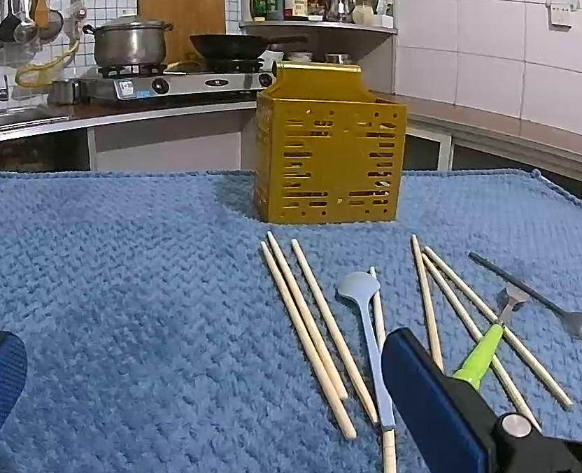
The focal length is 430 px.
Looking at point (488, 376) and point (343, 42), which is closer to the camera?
point (488, 376)

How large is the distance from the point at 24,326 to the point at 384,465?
238mm

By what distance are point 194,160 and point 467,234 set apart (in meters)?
1.063

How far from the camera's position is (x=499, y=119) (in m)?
1.424

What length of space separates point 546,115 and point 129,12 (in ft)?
5.695

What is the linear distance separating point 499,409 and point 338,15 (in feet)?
6.198

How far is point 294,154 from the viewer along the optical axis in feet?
1.386

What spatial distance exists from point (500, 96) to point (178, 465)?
1.846m

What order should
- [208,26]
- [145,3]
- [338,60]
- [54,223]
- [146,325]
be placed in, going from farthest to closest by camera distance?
[338,60] → [208,26] → [145,3] → [54,223] → [146,325]

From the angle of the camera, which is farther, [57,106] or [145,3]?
[145,3]

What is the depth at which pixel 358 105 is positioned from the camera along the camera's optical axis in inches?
16.45

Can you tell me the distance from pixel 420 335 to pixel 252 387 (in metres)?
0.126

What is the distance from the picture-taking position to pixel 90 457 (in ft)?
0.557

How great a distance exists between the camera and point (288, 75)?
460mm

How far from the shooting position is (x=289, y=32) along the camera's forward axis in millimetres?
1971

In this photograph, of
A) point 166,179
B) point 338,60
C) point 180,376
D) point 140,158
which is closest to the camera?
point 180,376

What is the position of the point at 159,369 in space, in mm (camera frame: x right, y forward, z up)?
(-74, 236, -79)

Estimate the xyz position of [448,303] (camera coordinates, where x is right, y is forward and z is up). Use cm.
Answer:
(12.8, 33.0, -5.3)

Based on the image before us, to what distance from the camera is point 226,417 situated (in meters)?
0.209

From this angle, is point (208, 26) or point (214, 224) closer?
point (214, 224)

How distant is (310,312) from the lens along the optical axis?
0.300m

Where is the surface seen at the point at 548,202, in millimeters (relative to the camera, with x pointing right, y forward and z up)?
(414, 598, 46)

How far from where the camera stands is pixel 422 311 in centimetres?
31.7
